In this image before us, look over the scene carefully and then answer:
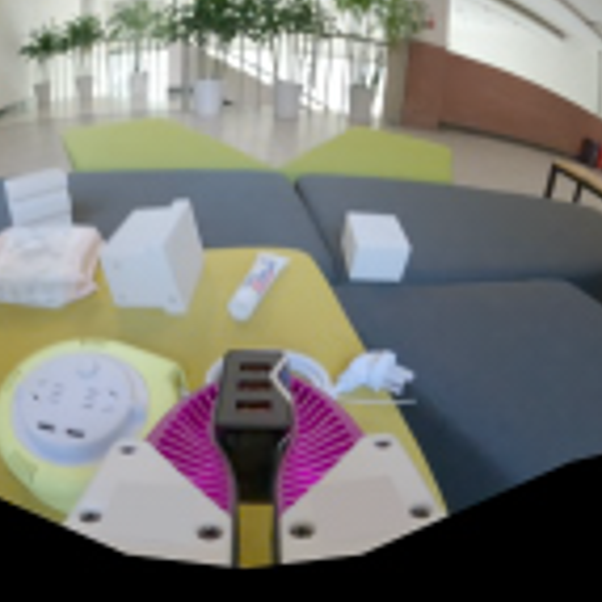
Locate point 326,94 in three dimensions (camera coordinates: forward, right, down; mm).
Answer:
(4550, 435, -2822)

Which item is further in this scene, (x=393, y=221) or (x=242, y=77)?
(x=242, y=77)

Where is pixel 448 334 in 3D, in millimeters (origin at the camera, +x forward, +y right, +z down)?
(448, 191, 49)

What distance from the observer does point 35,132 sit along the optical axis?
2855 millimetres

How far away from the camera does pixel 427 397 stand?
0.37m

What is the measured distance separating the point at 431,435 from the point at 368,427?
0.12 metres

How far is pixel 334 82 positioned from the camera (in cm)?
451.1

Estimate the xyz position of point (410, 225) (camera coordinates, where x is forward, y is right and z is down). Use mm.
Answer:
(688, 217, -140)

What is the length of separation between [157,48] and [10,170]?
385.8 centimetres

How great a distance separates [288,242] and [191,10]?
3.76 meters

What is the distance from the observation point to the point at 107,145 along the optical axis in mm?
999

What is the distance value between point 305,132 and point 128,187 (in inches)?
112.68

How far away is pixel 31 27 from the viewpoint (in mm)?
3640

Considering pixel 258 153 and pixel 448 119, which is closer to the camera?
pixel 258 153

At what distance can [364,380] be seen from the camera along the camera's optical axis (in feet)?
0.99

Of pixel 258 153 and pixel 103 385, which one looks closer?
pixel 103 385

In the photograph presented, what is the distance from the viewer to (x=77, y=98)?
449.5cm

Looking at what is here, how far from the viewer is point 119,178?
0.75 meters

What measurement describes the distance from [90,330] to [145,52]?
5992 mm

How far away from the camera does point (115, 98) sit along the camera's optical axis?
15.213ft

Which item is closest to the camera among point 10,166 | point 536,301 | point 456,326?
point 456,326

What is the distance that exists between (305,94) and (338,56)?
0.76 meters

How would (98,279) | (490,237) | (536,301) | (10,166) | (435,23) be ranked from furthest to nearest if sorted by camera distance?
(435,23)
(10,166)
(490,237)
(536,301)
(98,279)
